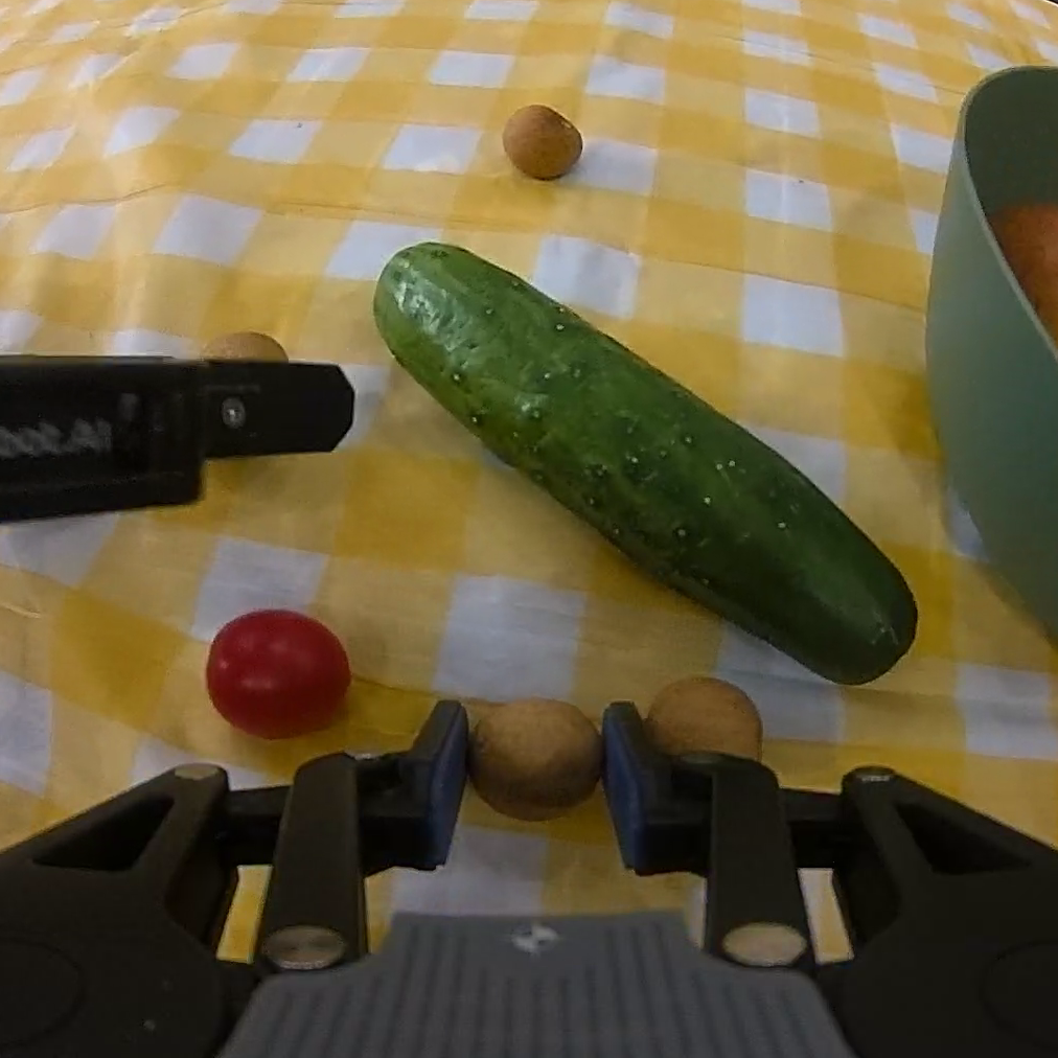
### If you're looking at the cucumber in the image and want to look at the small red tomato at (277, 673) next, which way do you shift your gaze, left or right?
Left.

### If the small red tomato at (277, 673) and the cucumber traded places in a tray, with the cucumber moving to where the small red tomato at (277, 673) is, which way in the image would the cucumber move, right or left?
Left.

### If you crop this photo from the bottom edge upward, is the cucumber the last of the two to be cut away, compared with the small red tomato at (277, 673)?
Yes.

